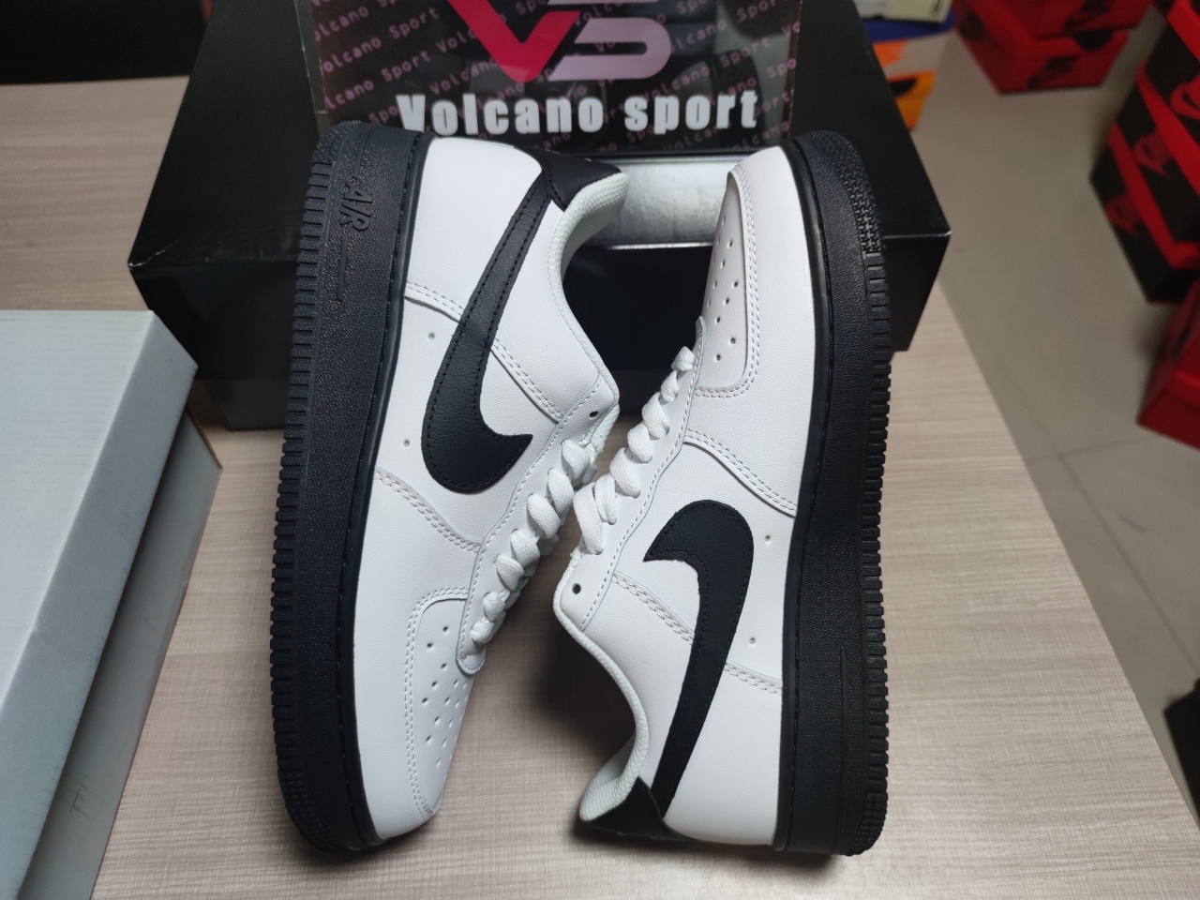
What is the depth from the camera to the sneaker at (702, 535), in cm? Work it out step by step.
Opposite edges: (752, 153), (747, 845)
True size parallel to the image plane ≈ 28.4 cm
Apparent size = sqrt((752 - 747)^2 + (845 - 153)^2) = 692 px
Focal length ≈ 830 px
Depth = focal length * true size / apparent size = 830 * 28.4 / 692 = 34.1 cm
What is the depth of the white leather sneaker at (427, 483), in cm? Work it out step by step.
Opposite edges: (468, 140), (408, 832)
True size parallel to the image plane ≈ 27.7 cm
Apparent size = sqrt((468 - 408)^2 + (832 - 140)^2) = 695 px
Depth = focal length * true size / apparent size = 830 * 27.7 / 695 = 33.1 cm
